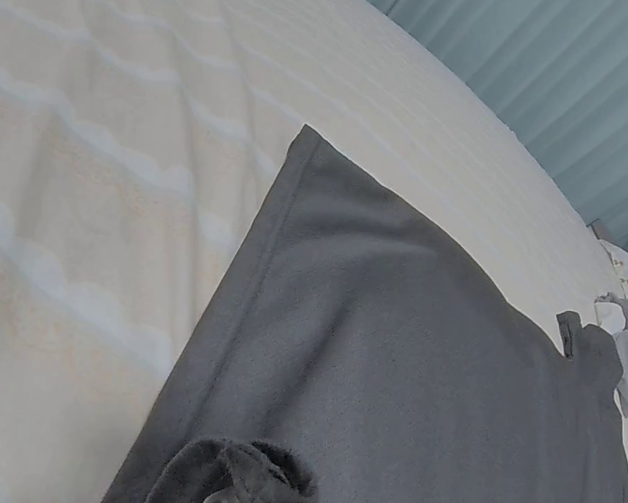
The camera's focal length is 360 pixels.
the spot at pixel (539, 152) depth from viewpoint (metres)	1.466
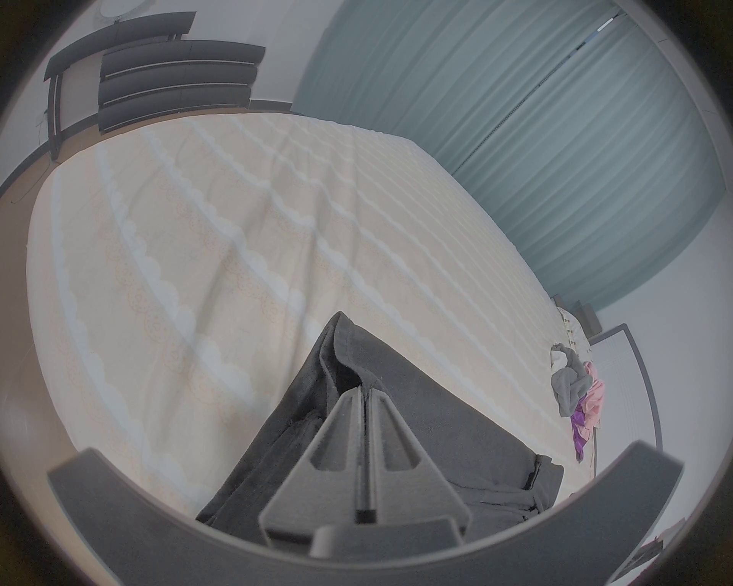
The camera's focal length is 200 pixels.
the spot at pixel (380, 121) depth from viewpoint (metres)	1.215
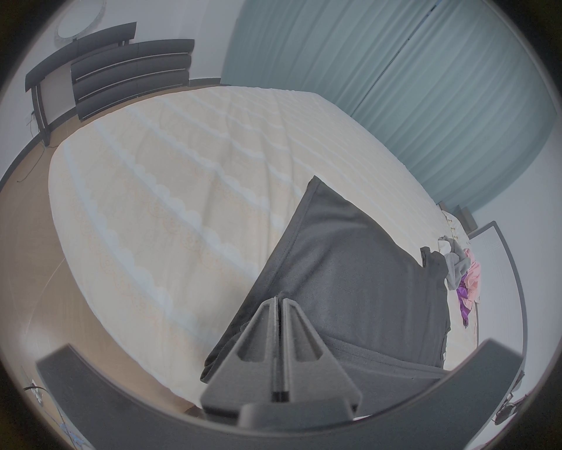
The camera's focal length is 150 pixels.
the spot at pixel (363, 244) depth from viewpoint (metres)	0.241
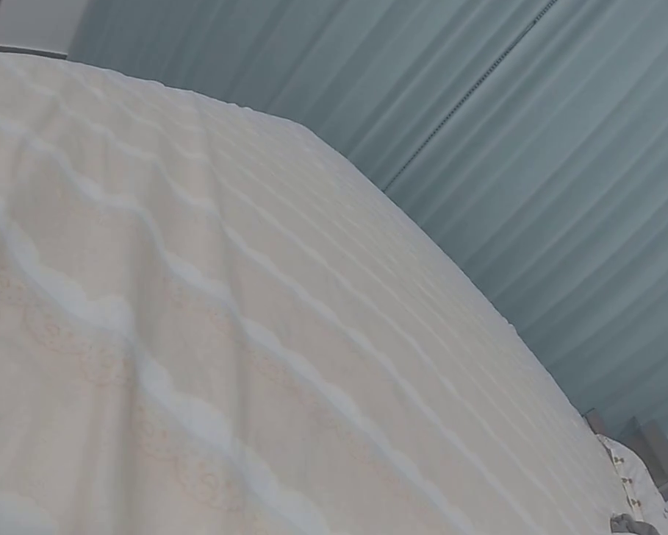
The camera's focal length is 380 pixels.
the spot at pixel (481, 173) depth from viewpoint (metres)	1.426
